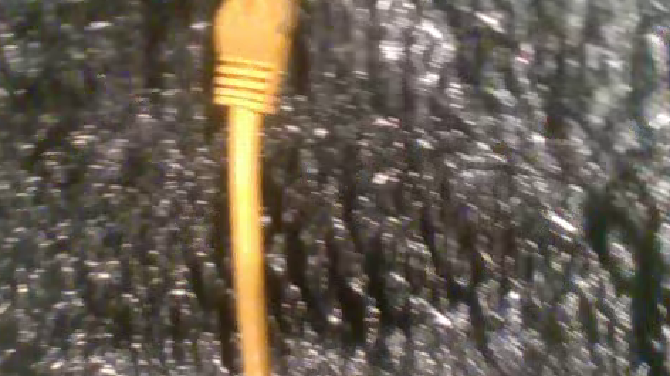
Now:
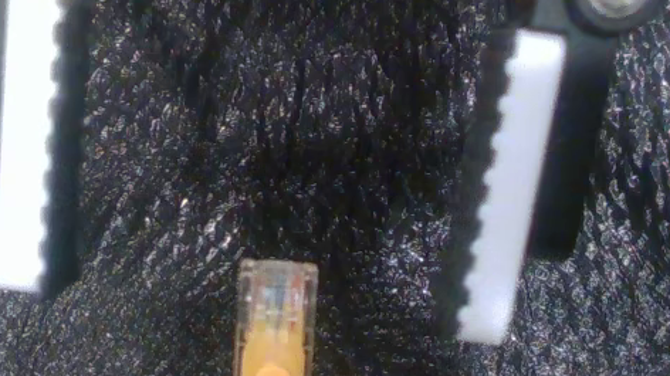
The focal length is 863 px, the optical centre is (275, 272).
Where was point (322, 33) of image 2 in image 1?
out of view
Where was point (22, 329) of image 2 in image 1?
out of view
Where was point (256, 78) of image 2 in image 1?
out of view
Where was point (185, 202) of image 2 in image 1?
out of view
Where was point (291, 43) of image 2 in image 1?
out of view
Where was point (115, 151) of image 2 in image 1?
out of view
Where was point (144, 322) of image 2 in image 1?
out of view
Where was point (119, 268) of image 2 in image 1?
out of view
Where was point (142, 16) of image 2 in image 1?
out of view
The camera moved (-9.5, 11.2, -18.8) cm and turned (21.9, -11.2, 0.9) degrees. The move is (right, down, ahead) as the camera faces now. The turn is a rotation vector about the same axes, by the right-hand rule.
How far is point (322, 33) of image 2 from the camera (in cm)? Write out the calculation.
Same point in image 1: out of view, so can't triangulate
Depth by eye ~ 38.8 cm
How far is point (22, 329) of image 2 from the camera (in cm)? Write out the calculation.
Same point in image 1: out of view, so can't triangulate
Depth by eye ~ 39.7 cm
